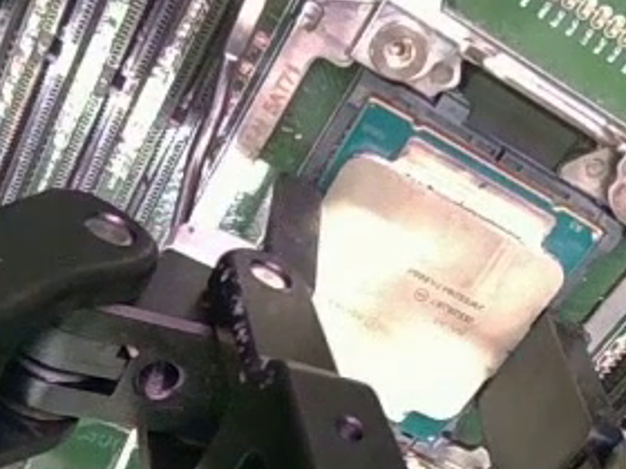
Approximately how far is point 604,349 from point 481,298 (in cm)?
3.0

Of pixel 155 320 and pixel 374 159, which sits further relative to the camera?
pixel 374 159

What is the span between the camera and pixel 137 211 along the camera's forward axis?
0.154 meters

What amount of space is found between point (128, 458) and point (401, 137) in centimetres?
9.0

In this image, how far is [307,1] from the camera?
0.138 meters

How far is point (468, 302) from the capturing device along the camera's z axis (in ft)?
0.494

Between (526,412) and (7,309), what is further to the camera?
(526,412)

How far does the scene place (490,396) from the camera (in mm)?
154

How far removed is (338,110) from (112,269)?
0.175 feet

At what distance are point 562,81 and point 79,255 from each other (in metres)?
0.081

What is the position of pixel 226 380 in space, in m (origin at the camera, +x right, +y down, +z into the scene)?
(-0.010, 0.017, 0.103)

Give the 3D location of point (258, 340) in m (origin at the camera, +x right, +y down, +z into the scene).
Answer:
(-0.006, 0.012, 0.098)

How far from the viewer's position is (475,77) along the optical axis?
0.140 metres

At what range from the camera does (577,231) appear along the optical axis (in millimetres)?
146

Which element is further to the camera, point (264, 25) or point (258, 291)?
point (264, 25)

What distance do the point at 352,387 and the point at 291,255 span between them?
0.035 metres

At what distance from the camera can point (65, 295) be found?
0.320ft

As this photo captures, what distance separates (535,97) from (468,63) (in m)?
0.012

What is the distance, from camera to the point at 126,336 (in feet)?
0.346

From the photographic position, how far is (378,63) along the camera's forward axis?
13.7cm

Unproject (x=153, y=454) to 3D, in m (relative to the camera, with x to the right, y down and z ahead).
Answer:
(-0.020, 0.028, 0.112)
